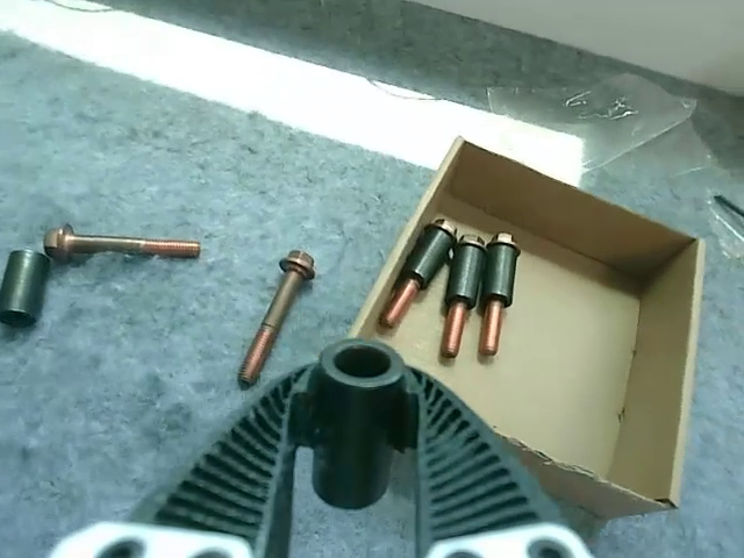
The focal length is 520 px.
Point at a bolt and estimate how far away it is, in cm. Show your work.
Pixel: (273, 320)
Opposite edges: (239, 383), (305, 252)
Span in pixels = sqrt((305 - 239)^2 + (383 - 252)^2) = 147 px
Real span: about 7.7 cm
Depth = focal length * real span / span in pixels = 520 * 7.7 / 147 = 27.2 cm
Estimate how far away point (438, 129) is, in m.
0.38
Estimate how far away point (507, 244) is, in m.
0.31
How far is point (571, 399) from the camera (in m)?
0.29
